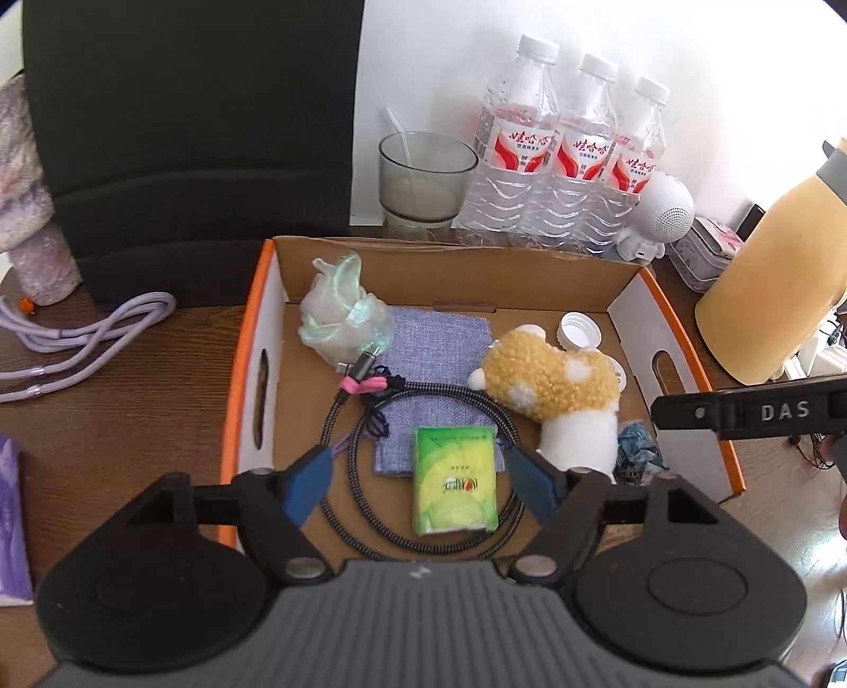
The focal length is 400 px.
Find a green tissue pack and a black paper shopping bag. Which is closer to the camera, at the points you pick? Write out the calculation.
Green tissue pack: at (456, 487), depth ≈ 22.4 cm
Black paper shopping bag: at (196, 122), depth ≈ 18.8 cm
Depths: 18.8 < 22.4
Closer to the camera: black paper shopping bag
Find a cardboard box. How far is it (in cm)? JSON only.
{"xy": [683, 339], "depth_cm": 27.7}
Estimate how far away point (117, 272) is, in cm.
26.2
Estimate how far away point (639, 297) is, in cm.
32.8
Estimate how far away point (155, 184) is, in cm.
21.5
